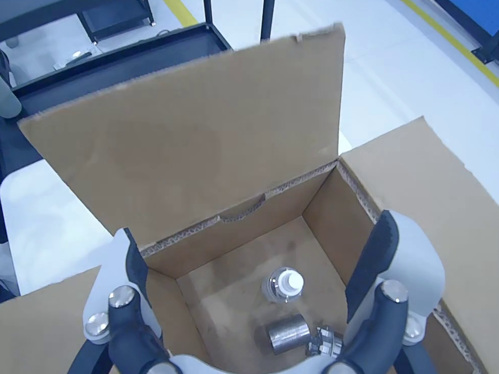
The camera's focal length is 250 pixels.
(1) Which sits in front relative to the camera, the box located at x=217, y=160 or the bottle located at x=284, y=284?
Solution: Closer: the box
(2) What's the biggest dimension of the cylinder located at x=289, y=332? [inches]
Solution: Best guess, 2.0 in.
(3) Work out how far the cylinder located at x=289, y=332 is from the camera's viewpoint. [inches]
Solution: I'd say 12.0 in.
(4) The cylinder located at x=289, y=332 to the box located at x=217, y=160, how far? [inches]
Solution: Straight line: 9.2 in.
